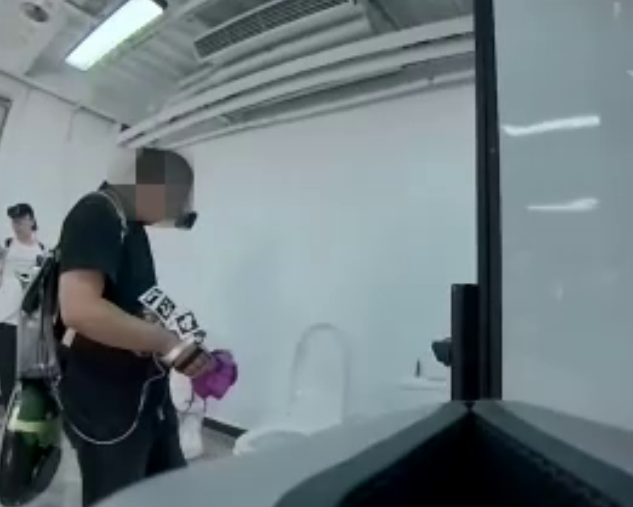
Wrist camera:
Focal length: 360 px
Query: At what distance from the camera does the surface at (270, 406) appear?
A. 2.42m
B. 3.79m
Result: A. 2.42m
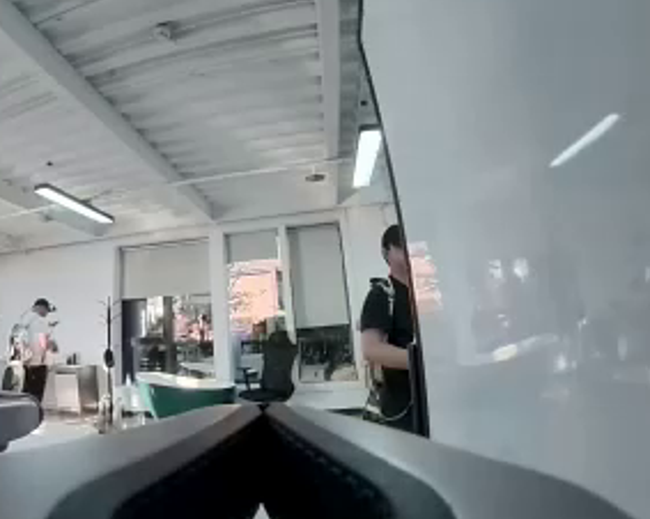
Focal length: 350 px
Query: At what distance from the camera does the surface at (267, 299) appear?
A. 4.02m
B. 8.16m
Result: A. 4.02m
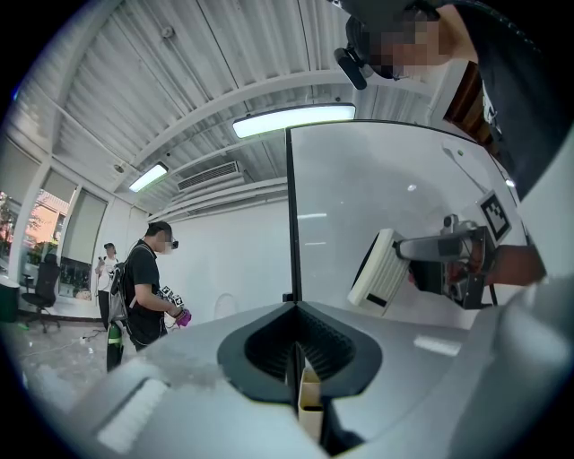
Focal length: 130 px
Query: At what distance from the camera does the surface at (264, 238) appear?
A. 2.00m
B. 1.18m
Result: A. 2.00m
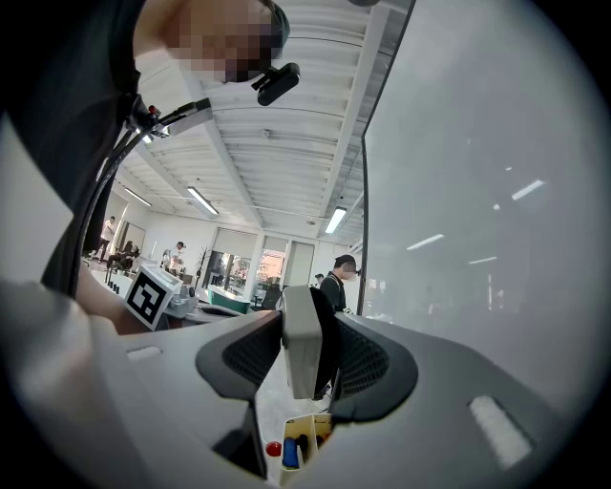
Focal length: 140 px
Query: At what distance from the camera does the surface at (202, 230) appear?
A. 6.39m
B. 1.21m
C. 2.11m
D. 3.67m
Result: D. 3.67m
